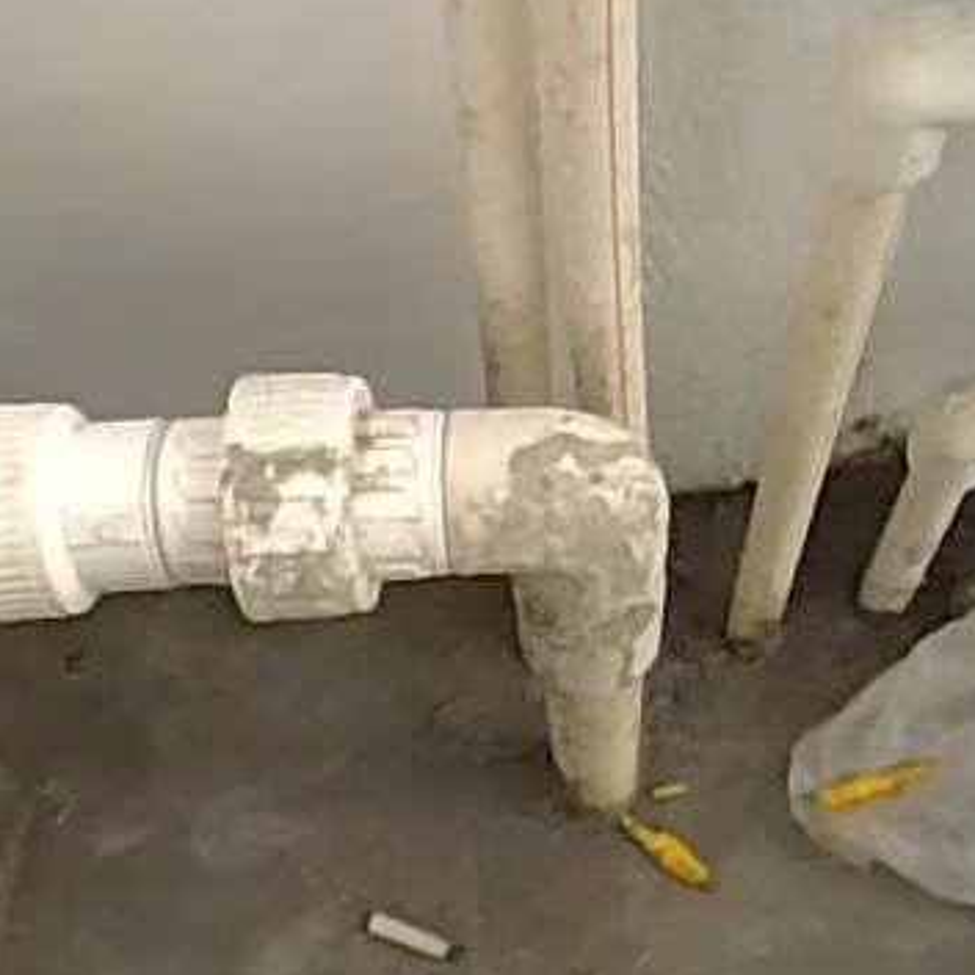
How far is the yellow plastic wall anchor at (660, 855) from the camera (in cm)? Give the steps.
Endpoints: (624, 814), (709, 887)
Real size ~ 4.5 cm
Apparent size = sqrt((709 - 624)**2 + (887 - 814)**2) = 112 px
Focal length ~ 1660 px
Distance = focal length * real size / apparent size = 1660 * 4.5 / 112 = 66.7 cm
